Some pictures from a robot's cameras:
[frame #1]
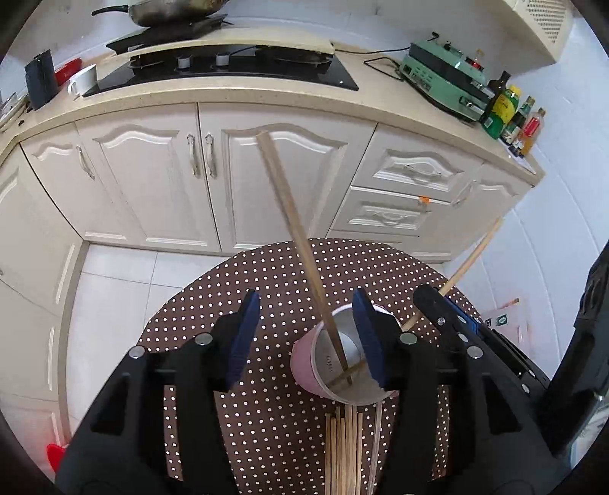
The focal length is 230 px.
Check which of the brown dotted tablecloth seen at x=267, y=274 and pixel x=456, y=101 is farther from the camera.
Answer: pixel x=456, y=101
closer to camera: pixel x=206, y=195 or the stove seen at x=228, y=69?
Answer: stove seen at x=228, y=69
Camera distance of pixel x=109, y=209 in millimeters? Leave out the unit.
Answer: 640
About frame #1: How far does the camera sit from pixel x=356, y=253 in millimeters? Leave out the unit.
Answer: 322
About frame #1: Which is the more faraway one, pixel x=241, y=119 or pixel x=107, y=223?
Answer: pixel x=107, y=223
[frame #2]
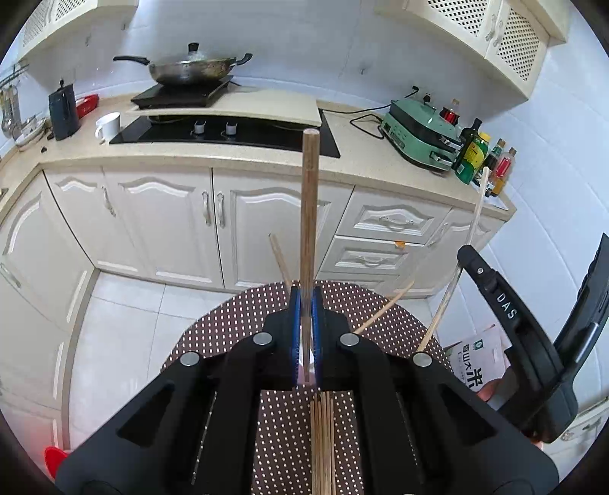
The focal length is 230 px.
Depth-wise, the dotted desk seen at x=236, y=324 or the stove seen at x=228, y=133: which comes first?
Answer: dotted desk
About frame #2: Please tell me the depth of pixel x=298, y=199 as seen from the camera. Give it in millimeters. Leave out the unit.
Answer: 669
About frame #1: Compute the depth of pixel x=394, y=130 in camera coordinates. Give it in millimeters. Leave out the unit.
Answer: 484
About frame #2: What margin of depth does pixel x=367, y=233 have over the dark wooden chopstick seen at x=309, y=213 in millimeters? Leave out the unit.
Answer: 691
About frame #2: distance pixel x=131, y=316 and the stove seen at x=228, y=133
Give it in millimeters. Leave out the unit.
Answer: 988
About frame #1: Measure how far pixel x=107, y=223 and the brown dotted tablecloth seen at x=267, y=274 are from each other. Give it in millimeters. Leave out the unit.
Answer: 875
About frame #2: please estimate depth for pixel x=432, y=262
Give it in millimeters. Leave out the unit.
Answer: 977
